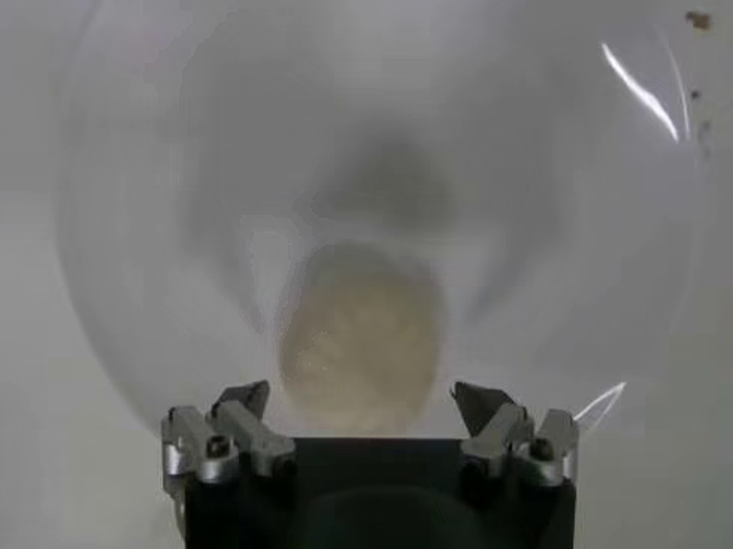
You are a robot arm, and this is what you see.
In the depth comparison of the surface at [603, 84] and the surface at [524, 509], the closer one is the surface at [524, 509].
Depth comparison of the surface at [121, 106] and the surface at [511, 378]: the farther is the surface at [511, 378].
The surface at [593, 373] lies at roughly 28.9 cm from the camera.
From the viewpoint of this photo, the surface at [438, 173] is 26.3 cm away.
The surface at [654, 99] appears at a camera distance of 26.7 cm.
